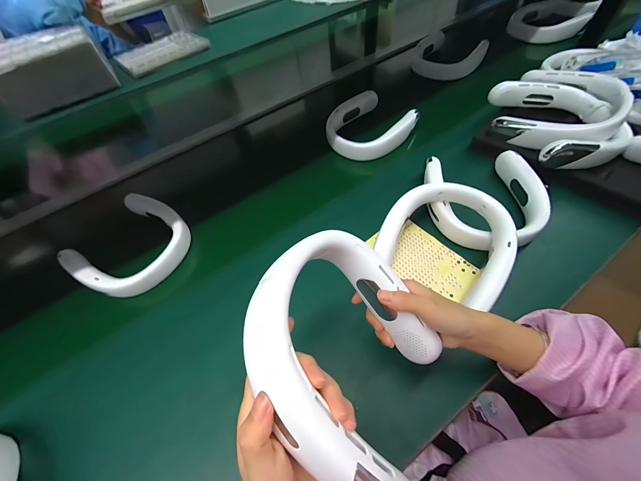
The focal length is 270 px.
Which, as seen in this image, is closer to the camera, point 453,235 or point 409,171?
point 453,235

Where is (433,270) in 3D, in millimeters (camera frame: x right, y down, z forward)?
(186, 49, 453)

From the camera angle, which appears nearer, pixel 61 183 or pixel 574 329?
pixel 574 329

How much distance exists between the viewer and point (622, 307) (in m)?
0.843

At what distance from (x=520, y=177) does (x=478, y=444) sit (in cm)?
44.7

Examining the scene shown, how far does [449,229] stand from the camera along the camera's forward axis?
1.540ft

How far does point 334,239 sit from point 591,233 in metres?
0.663

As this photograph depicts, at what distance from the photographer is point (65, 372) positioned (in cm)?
42.4

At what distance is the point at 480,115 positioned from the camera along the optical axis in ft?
1.960

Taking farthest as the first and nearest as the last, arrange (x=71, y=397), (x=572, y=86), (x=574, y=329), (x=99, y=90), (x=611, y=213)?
(x=99, y=90) → (x=572, y=86) → (x=611, y=213) → (x=71, y=397) → (x=574, y=329)

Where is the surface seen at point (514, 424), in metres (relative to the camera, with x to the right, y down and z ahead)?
(0.346, 0.327, 0.489)

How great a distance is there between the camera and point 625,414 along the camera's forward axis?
21.9 centimetres

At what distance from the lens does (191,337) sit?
0.466 meters

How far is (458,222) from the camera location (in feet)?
1.497

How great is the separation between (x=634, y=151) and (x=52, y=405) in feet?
3.495

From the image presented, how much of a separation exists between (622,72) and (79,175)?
2.021m

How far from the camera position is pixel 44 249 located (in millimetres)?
1245

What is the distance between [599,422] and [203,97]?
6.636ft

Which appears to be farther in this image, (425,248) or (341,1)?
(341,1)

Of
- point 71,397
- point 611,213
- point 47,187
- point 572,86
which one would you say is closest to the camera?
point 71,397

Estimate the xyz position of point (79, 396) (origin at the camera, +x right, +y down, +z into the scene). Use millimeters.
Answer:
(-350, 227, 399)

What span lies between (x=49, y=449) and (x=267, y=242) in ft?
1.375

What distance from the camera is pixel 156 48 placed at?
1.128 m
